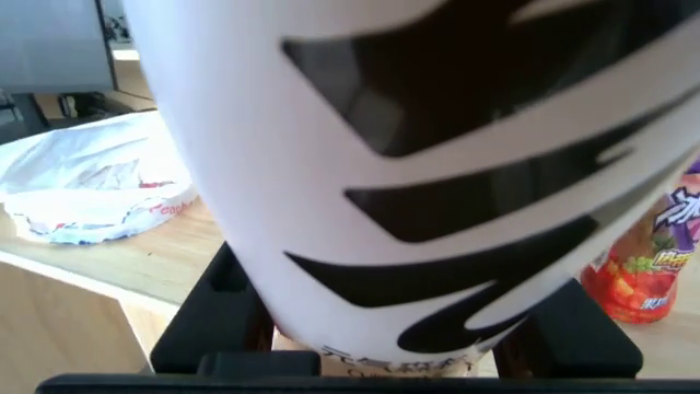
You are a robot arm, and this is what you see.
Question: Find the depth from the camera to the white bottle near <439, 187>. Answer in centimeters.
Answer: 4.3 centimeters

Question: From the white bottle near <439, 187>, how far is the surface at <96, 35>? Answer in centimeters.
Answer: 90.2 centimeters

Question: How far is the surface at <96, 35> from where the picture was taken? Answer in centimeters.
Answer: 70.7 centimeters

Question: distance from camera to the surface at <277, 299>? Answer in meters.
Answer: 0.071 meters

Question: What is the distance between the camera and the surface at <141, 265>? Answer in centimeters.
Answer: 40.1 centimeters

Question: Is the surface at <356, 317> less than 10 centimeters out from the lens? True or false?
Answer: True

